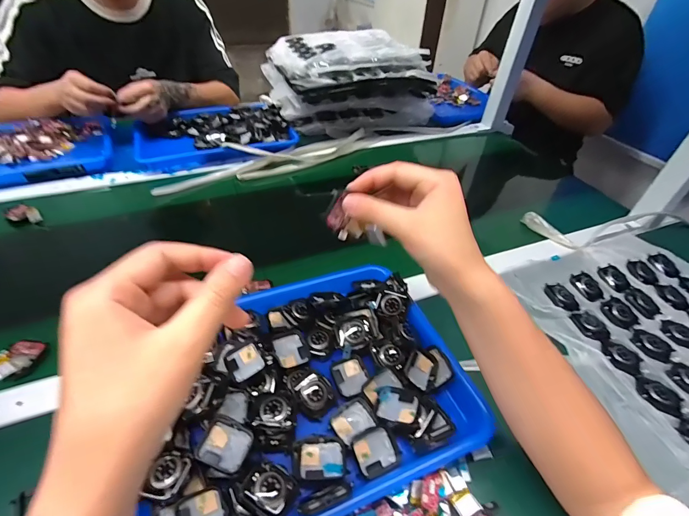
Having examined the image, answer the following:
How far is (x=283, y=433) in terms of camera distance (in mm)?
327

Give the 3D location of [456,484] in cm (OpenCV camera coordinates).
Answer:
(10.2, 20.6, 32.4)

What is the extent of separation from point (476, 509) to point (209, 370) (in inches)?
10.83

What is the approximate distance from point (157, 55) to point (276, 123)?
44.8 centimetres

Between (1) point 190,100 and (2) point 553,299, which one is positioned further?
(1) point 190,100

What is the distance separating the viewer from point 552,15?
1.04m

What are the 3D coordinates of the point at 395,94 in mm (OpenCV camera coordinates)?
(121, -389, 852)

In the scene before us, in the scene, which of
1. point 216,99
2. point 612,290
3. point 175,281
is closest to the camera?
point 175,281

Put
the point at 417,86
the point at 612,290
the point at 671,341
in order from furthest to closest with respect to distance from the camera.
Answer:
the point at 417,86
the point at 612,290
the point at 671,341

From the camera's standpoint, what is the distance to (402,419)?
1.114 feet

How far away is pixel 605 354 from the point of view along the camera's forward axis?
42.5 centimetres

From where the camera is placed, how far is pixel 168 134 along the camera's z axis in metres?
0.81

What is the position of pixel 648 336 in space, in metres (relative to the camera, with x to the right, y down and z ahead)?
(0.379, 0.097, 0.445)

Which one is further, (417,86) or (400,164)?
(417,86)

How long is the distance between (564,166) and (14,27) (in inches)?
56.42

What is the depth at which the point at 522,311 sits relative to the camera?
0.28m

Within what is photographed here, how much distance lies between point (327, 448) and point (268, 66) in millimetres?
911

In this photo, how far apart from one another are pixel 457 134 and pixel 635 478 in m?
0.78

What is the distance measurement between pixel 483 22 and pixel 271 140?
4.290 ft

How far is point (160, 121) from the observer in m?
0.79

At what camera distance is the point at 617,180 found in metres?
1.05

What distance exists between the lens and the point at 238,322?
0.661 ft

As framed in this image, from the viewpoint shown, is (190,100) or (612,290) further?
(190,100)
